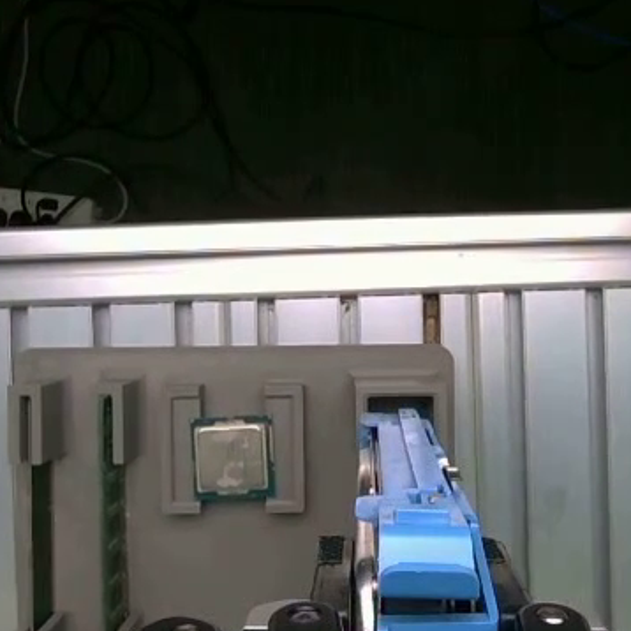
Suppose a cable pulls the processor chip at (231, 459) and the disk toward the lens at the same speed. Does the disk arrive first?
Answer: yes
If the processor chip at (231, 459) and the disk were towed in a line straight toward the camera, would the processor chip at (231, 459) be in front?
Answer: no
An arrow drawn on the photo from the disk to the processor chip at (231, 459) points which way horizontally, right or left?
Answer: left
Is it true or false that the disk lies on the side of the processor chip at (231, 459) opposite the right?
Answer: false
